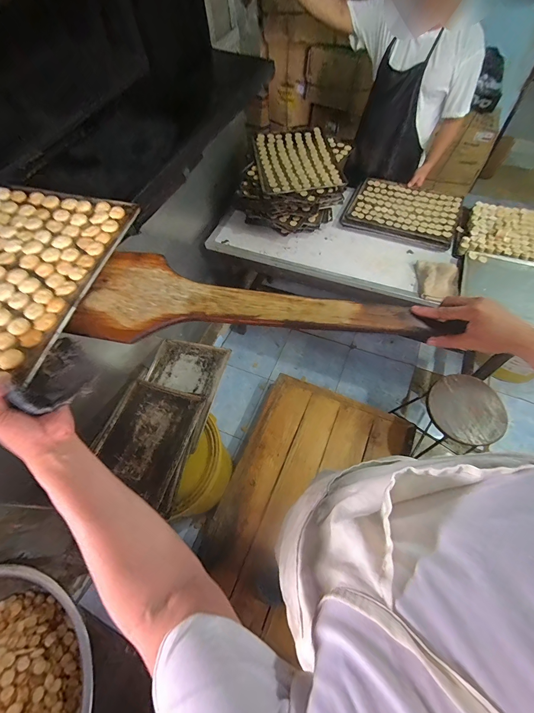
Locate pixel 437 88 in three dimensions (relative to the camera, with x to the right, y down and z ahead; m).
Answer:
(0.767, -1.203, 1.336)

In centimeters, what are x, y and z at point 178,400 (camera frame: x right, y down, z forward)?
(-35.7, 17.6, 120.5)

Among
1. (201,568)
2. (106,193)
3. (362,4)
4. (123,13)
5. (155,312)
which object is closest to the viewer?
(201,568)

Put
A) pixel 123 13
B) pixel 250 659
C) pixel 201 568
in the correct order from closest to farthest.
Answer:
pixel 250 659
pixel 201 568
pixel 123 13

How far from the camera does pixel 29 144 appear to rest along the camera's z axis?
109.5cm

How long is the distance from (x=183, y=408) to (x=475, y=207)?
5.169ft

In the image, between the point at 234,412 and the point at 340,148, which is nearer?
the point at 340,148

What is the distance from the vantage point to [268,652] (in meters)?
0.256

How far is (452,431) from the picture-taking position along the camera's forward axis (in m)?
1.158

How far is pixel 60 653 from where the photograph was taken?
909 mm

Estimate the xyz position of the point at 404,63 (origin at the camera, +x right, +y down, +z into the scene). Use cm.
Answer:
(60.8, -129.8, 131.6)

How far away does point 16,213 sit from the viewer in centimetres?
62.9

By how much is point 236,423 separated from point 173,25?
175.2 cm

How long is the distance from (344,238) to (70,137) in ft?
3.485

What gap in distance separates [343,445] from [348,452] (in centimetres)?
3.8

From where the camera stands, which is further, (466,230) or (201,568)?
(466,230)

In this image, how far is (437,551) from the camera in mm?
219

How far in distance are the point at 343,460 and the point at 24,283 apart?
4.818 feet

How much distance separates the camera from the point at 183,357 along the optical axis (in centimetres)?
134.5

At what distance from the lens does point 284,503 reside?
1397 mm

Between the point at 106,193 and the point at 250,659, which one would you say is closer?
the point at 250,659

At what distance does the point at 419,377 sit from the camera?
1.832 meters

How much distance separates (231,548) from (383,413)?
0.984 meters
